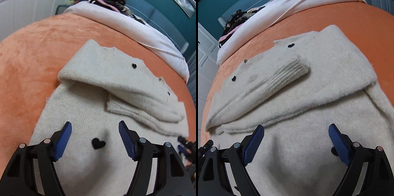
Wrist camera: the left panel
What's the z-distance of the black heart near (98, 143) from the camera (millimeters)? 119 millimeters
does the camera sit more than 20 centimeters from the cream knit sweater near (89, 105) No
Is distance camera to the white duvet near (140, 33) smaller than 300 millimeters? No
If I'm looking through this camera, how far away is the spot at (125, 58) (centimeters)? 26.6 centimeters
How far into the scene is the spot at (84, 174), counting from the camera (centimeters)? 9.1 centimeters
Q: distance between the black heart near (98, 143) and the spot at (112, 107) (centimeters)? 6.4 centimeters
